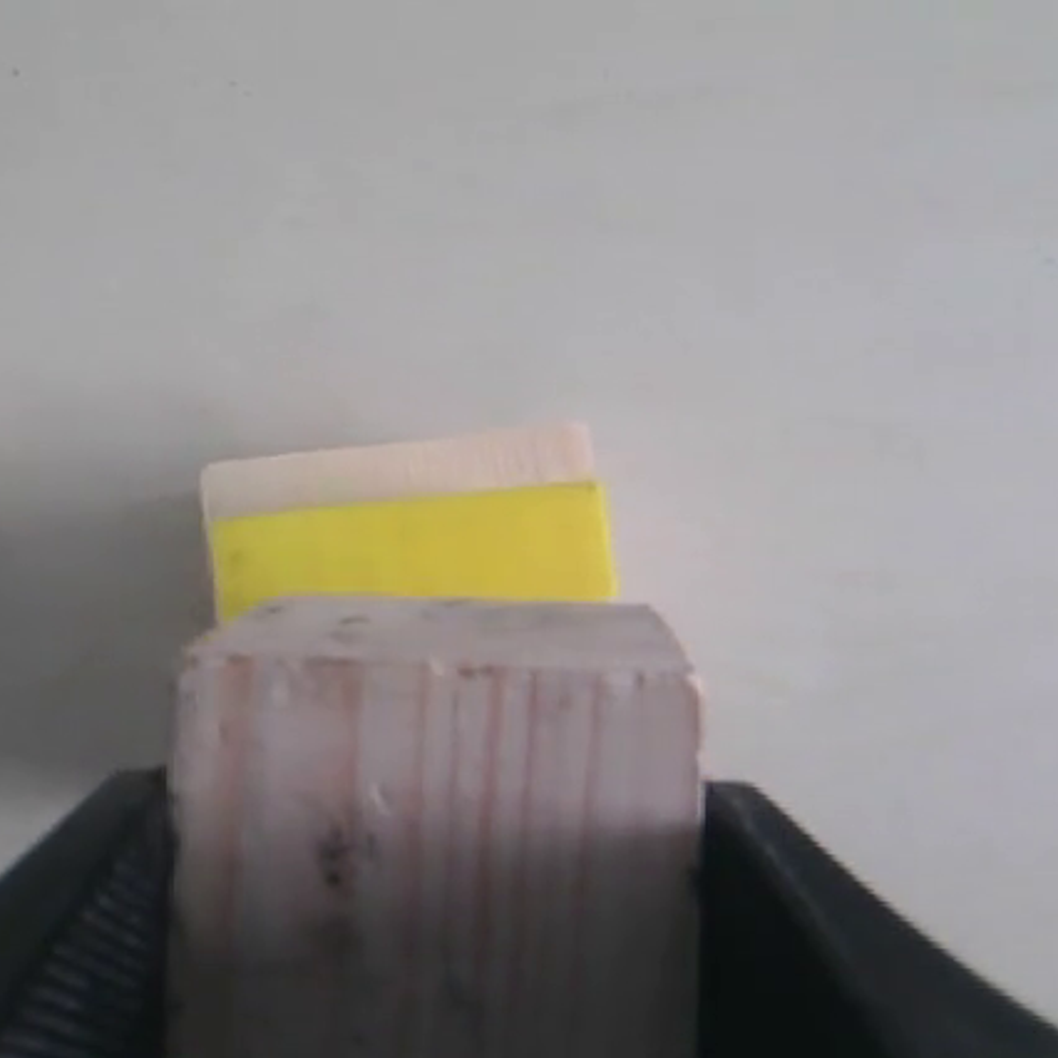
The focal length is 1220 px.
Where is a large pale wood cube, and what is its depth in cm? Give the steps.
Location: (440, 795)
Edges: (175, 891), (694, 899)
Size in the image = sqrt((694 - 175)^2 + (899 - 891)^2) = 519 px
Physical size ≈ 4.4 cm
Depth = focal length * physical size / size in the image = 1220 * 4.4 / 519 = 10.3 cm
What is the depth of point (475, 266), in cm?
31.9
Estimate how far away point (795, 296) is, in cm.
32.4
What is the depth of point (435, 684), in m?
0.103
